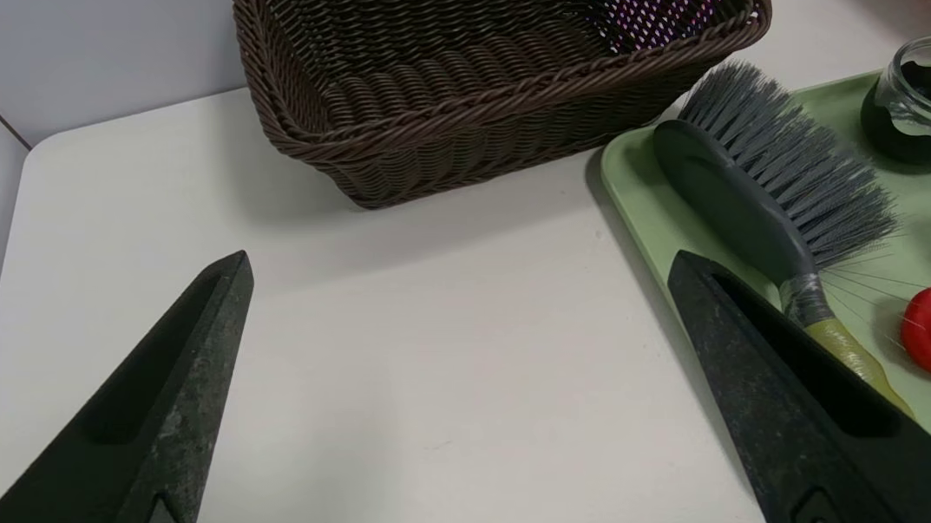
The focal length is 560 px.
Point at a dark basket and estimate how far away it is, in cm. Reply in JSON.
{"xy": [439, 80], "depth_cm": 44.0}
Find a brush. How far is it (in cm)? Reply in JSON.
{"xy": [778, 186], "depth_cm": 31.2}
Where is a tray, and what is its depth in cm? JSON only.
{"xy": [921, 259], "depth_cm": 32.3}
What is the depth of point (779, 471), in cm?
8.5
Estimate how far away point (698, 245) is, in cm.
34.6
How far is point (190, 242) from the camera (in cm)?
39.8
